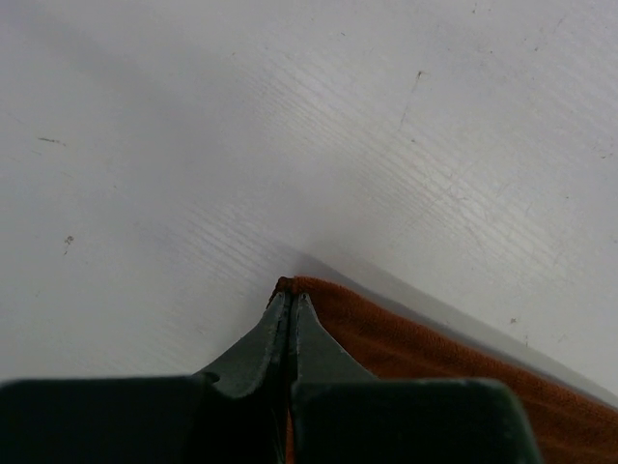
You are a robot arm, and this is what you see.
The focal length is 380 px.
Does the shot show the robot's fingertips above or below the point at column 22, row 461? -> Above
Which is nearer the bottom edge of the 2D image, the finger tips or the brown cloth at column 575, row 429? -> The brown cloth at column 575, row 429
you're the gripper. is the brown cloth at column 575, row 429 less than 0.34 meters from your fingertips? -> Yes
